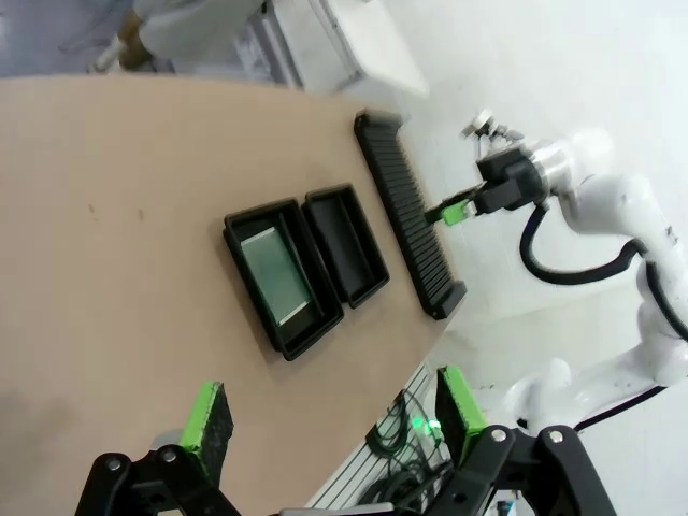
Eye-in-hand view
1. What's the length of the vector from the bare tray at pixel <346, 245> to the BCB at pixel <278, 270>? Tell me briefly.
Close to 6.7 inches.
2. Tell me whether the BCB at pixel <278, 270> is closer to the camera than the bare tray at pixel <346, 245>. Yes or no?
yes
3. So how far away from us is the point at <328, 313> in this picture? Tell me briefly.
I'd say 22.0 inches.
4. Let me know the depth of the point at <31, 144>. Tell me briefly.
Depth: 11.0 inches.
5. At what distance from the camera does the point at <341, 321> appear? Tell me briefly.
Estimated at 23.5 inches.
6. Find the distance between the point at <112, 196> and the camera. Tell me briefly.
13.8 inches or so.
